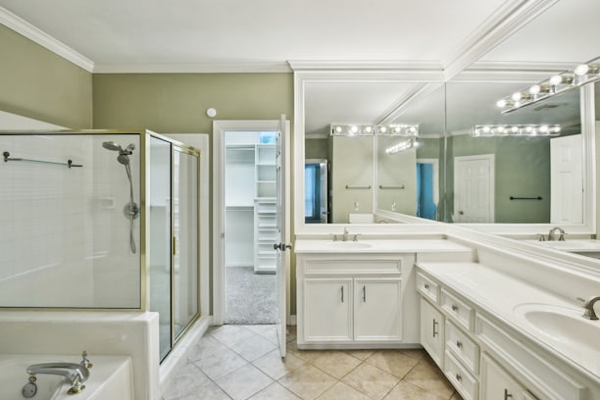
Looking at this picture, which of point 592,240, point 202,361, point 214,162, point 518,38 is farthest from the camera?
point 214,162

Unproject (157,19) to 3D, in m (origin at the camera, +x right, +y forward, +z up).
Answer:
(-1.08, 2.04, 1.37)

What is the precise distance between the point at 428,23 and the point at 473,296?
198 centimetres

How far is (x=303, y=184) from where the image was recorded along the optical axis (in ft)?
8.96

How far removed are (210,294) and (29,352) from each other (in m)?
1.35

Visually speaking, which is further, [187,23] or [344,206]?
[344,206]

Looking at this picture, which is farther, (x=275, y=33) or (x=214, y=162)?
(x=214, y=162)

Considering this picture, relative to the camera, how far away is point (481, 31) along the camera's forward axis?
213cm

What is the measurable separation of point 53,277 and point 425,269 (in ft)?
8.95

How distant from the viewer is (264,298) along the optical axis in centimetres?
345

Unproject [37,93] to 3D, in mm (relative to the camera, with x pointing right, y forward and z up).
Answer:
(-2185, 2238, 886)

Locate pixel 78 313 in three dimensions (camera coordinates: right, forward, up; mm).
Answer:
(-1456, 1773, -745)

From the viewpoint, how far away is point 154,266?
1.94m

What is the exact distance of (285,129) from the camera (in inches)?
88.1

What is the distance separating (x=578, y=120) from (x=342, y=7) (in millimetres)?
1575

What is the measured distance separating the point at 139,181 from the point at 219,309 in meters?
1.61

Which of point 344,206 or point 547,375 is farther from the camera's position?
point 344,206

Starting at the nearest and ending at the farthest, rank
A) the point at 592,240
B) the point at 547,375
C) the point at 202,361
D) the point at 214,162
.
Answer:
the point at 547,375
the point at 592,240
the point at 202,361
the point at 214,162

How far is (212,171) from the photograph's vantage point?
2778 mm

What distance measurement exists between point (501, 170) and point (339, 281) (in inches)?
58.8

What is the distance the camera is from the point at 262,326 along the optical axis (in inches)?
108

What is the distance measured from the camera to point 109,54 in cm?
257

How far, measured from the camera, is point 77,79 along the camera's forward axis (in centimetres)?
261
